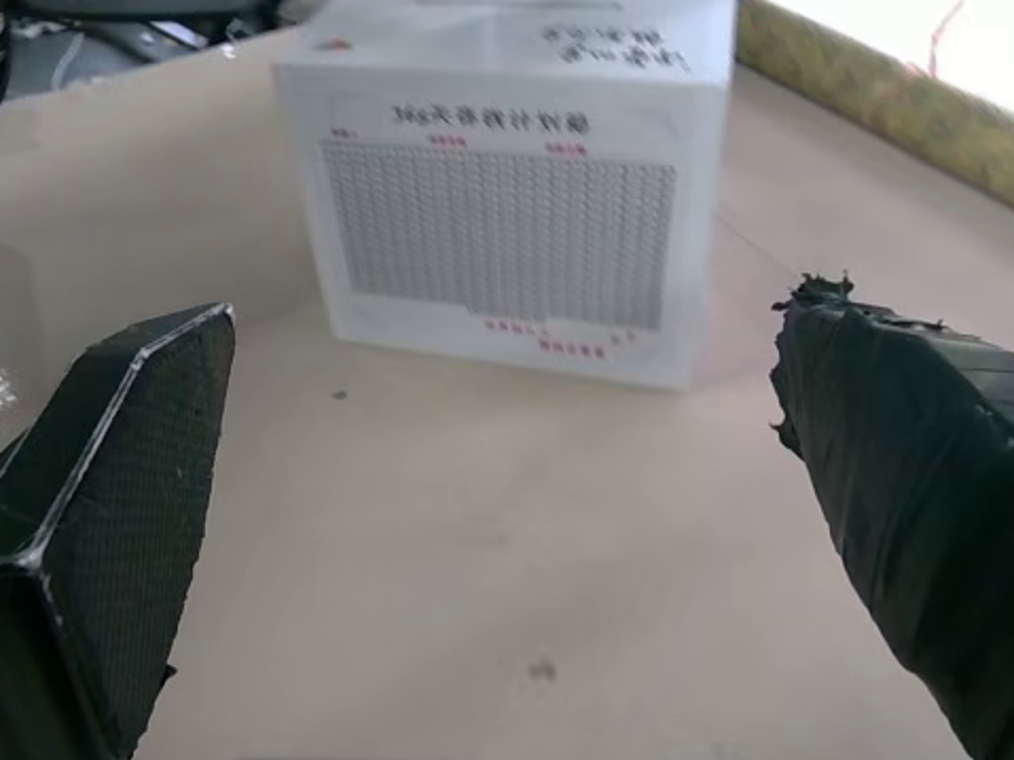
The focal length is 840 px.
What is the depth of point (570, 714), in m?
0.255
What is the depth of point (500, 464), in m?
0.331
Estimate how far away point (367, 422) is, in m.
0.354
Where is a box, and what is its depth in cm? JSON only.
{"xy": [504, 117], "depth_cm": 30.4}
